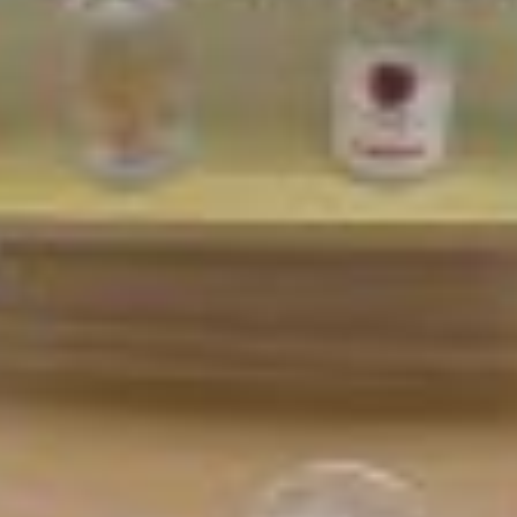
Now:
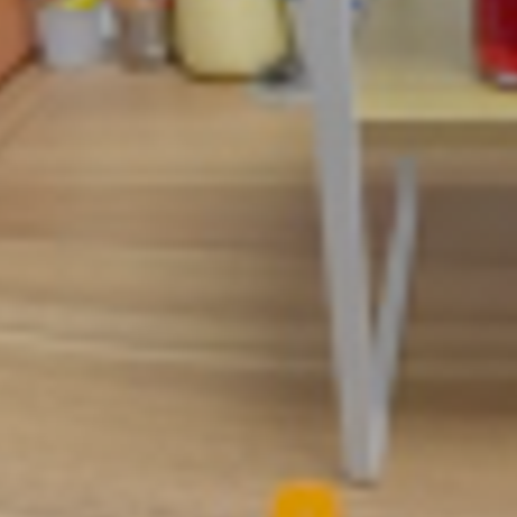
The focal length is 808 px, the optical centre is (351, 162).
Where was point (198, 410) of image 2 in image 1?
out of view
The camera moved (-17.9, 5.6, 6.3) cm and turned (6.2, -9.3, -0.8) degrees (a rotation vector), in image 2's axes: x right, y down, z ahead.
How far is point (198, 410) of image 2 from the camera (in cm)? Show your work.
Same point in image 1: out of view, so can't triangulate
Estimated depth ≈ 34.0 cm
